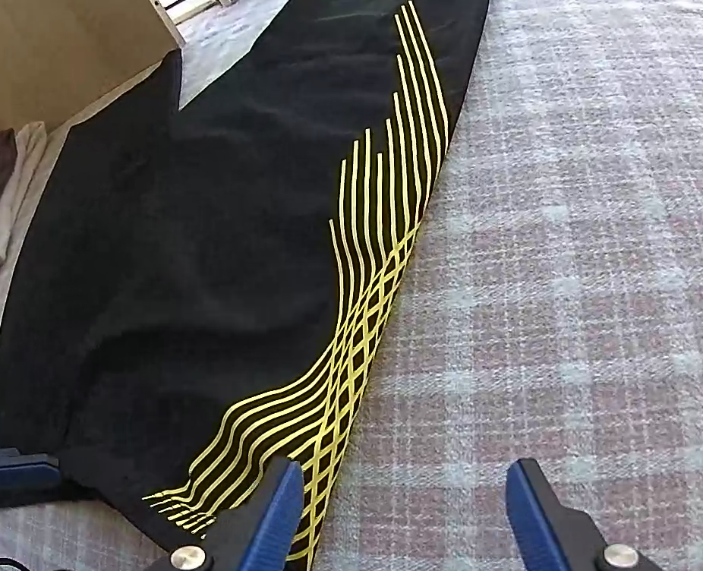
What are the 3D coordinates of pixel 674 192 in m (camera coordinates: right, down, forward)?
(0.154, -0.051, 0.186)

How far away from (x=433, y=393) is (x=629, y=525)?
0.10 meters

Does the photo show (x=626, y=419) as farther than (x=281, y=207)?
No

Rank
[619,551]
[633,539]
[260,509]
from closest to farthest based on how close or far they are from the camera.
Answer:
[619,551], [260,509], [633,539]

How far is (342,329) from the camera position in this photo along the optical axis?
21.5 centimetres

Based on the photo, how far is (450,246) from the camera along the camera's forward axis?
21.9 cm

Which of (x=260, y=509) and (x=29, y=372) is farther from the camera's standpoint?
(x=29, y=372)

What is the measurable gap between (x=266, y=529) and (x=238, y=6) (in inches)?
23.71

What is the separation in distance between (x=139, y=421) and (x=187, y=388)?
4.1 cm

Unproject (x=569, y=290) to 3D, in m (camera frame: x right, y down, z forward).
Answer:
(0.093, 0.000, 0.185)

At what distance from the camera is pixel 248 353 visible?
23.2 cm

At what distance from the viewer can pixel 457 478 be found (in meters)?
0.17

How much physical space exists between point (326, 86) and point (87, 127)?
35.9 centimetres

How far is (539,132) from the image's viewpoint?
0.23 meters

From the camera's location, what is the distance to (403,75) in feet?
0.96

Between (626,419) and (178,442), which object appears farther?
(178,442)

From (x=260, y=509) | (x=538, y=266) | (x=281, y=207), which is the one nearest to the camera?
(x=260, y=509)

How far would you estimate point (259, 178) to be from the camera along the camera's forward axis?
29.8 centimetres

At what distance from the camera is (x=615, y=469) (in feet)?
0.47

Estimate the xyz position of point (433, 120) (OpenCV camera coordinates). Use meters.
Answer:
(0.045, -0.097, 0.260)

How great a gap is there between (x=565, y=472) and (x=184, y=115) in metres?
0.40

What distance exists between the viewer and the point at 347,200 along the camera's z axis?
0.25m

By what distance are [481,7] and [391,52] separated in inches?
3.28
